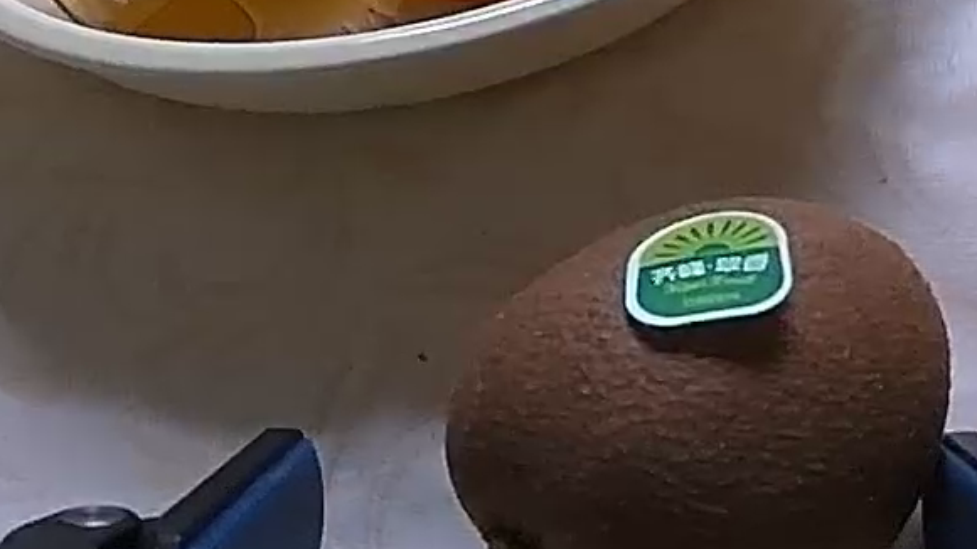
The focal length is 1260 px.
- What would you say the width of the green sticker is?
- 1.8 cm
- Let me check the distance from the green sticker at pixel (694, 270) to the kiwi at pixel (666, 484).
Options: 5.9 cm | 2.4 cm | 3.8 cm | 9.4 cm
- 2.4 cm
